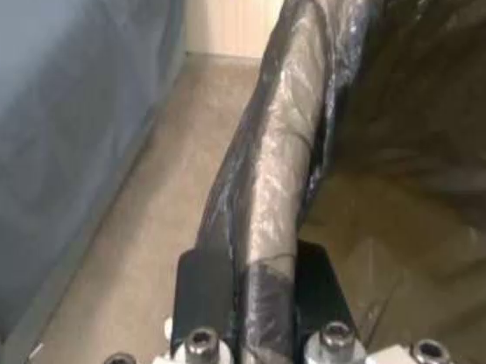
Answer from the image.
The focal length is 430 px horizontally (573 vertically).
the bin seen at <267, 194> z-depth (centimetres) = 11
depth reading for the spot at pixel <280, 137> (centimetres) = 12
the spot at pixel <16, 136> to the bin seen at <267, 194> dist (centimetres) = 39
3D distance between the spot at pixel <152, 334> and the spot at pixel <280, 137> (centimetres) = 52
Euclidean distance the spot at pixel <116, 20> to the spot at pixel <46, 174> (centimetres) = 21
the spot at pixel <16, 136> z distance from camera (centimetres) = 42
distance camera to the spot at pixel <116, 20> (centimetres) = 59
